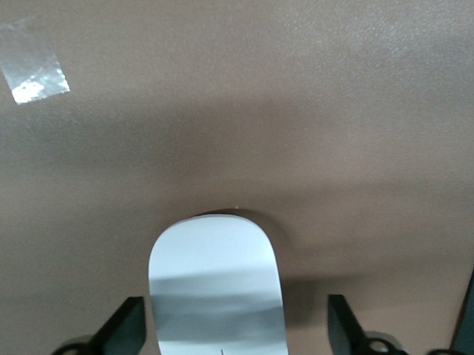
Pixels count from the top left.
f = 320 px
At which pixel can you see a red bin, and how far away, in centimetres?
I can't spot any red bin.
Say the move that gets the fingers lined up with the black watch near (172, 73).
I can't answer that: there isn't a black watch in the photo.
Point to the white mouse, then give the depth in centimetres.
(219, 299), 14.4 centimetres
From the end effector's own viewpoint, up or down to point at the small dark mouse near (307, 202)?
I can't spot any small dark mouse.
